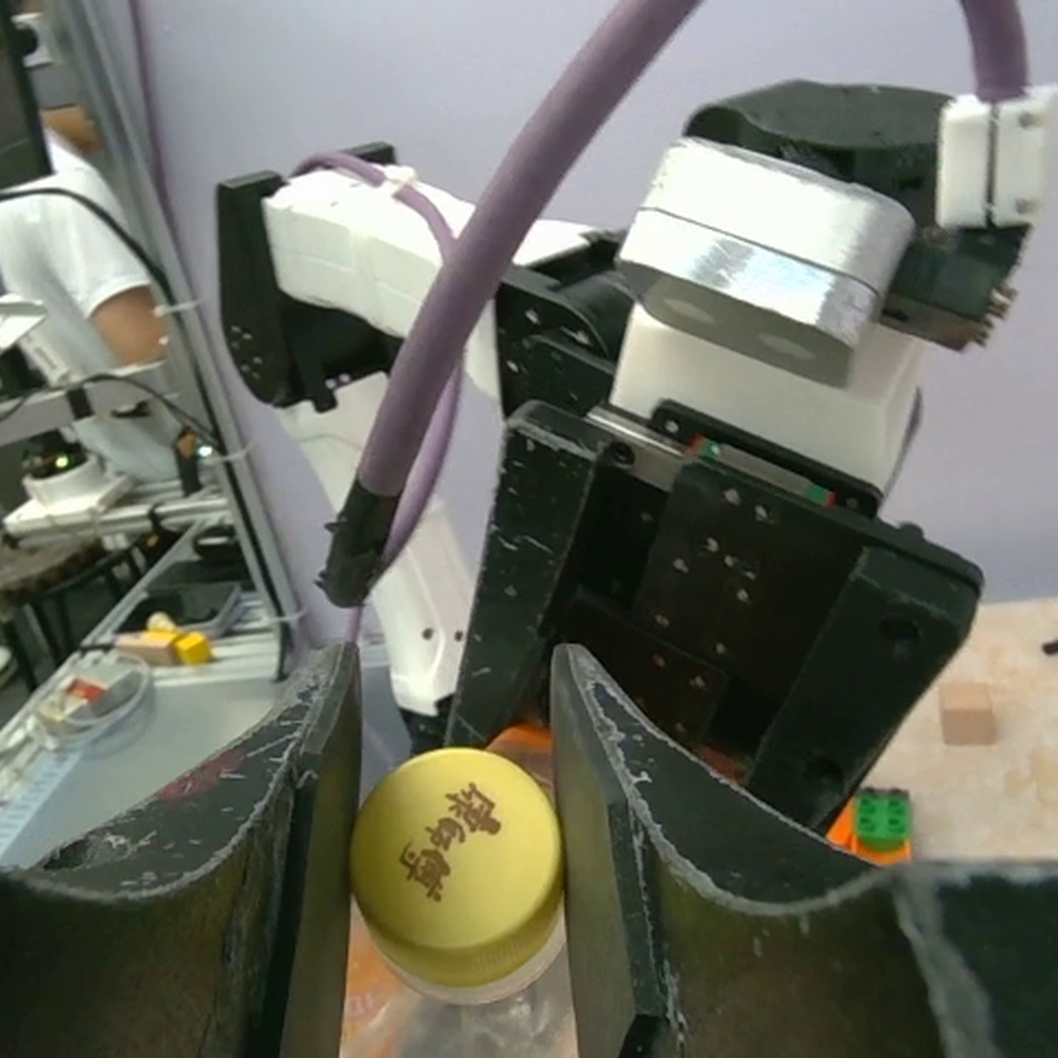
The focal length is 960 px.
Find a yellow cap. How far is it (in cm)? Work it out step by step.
Location: (452, 865)
Endpoints: (457, 750), (457, 988)
Size in the image = 988 - 750 = 238 px
True size ≈ 2.9 cm
Distance = focal length × true size / size in the image = 960 × 2.9 / 238 = 11.7 cm
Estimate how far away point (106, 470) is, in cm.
146.8
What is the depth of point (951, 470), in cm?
79.6
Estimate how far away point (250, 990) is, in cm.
6.3
